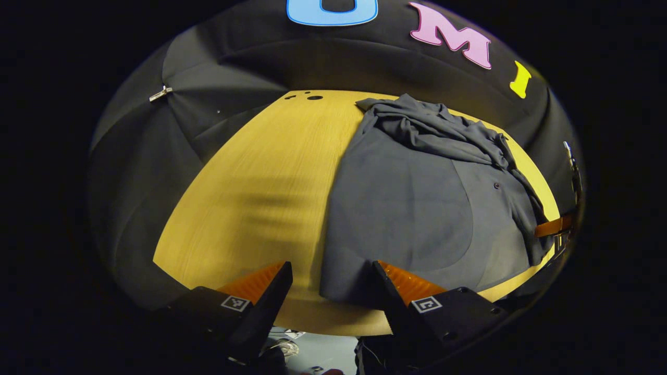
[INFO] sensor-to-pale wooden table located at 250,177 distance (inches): 9.0
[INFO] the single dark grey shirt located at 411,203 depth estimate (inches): 7.6
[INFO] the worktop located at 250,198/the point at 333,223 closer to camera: point at 333,223
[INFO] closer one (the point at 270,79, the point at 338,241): point at 338,241
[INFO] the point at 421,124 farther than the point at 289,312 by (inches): 6.4
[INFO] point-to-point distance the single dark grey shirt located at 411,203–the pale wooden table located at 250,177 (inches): 9.0
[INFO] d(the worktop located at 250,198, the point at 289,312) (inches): 6.5
